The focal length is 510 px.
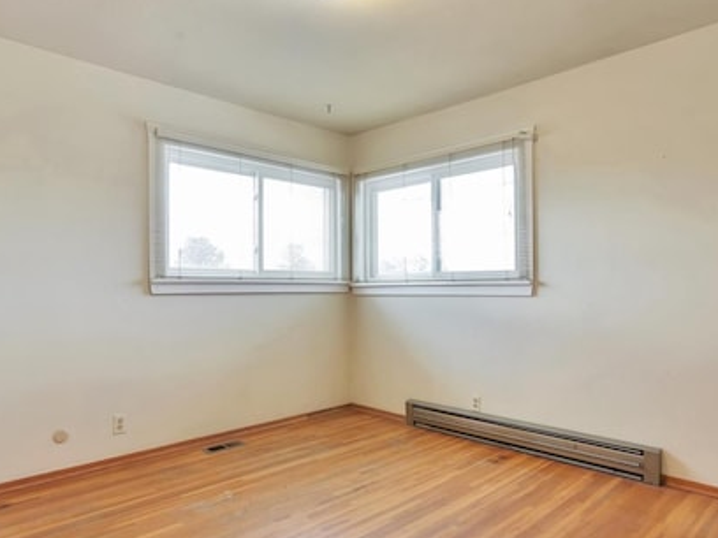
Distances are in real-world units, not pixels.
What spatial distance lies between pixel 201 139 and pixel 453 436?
2786 millimetres

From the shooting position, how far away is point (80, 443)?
10.2ft

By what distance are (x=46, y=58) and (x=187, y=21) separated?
957 mm

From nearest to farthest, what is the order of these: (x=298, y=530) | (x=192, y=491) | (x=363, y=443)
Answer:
(x=298, y=530) < (x=192, y=491) < (x=363, y=443)

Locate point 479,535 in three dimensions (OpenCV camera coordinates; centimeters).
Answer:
(53, 117, 220)

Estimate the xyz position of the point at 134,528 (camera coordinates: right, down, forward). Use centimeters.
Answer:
(-102, 118, 236)

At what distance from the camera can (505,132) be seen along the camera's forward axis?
3.54 m

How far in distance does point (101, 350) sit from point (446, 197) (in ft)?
8.52

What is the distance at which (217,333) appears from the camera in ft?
12.3

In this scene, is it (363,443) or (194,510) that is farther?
(363,443)

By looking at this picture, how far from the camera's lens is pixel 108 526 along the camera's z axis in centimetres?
239

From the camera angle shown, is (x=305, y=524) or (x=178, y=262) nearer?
(x=305, y=524)

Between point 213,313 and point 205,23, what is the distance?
1908 millimetres

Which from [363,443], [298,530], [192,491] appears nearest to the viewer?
[298,530]

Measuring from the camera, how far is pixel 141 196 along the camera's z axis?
3.42 m

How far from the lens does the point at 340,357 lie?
4585 mm

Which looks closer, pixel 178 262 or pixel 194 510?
pixel 194 510

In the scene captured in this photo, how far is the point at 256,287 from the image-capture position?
3.96m

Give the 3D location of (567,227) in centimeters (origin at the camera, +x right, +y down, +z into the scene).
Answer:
(134, -26, 321)

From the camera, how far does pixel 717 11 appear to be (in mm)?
2496

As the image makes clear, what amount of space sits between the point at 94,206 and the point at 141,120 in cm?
66

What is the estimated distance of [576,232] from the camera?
3.17 meters

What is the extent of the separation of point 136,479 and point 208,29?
2.53m
